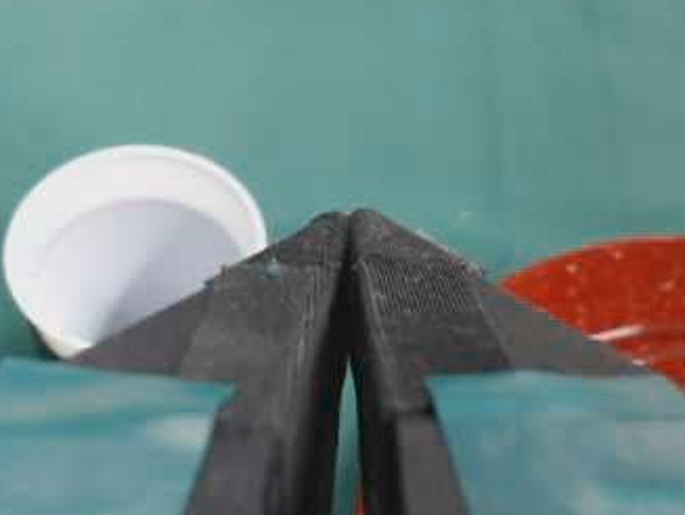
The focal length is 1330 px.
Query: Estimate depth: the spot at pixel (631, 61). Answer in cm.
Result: around 57.4cm
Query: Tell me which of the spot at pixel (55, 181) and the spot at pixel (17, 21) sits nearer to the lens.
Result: the spot at pixel (55, 181)
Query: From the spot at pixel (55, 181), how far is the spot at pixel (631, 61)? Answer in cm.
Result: around 27.4cm
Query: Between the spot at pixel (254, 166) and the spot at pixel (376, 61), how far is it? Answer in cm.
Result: around 7.7cm
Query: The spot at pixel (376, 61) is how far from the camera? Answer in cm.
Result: around 56.3cm
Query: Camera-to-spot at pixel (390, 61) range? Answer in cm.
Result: around 56.4cm
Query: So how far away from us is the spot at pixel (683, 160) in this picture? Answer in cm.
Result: around 54.4cm
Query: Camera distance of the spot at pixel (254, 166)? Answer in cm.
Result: around 52.6cm
